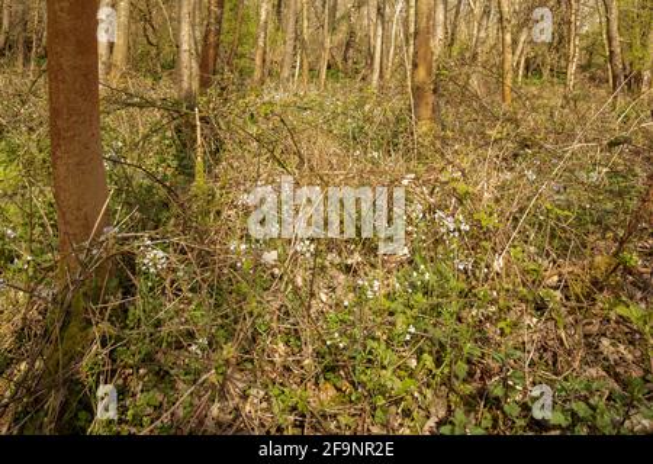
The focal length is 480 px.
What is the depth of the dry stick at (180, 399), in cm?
217.8
